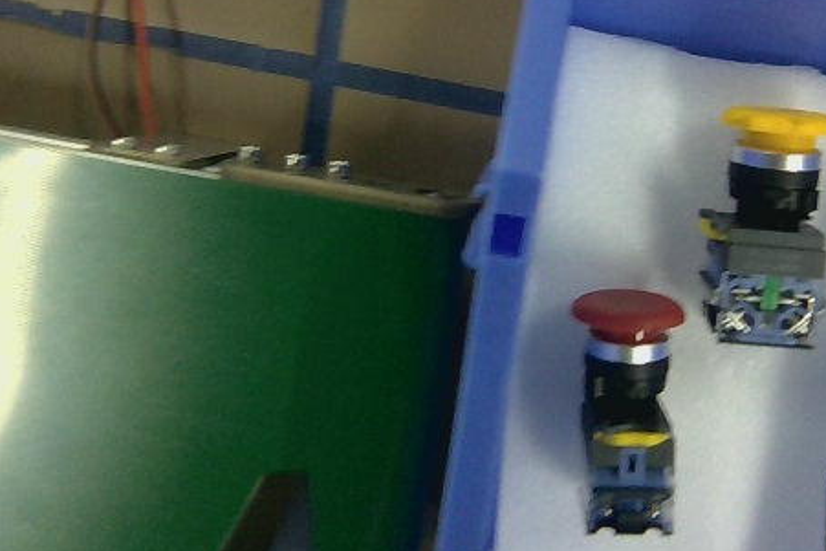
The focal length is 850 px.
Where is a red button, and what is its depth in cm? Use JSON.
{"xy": [619, 315], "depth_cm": 27.9}
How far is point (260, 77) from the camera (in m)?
0.335
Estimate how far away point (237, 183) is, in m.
0.268
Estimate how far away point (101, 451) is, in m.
0.279
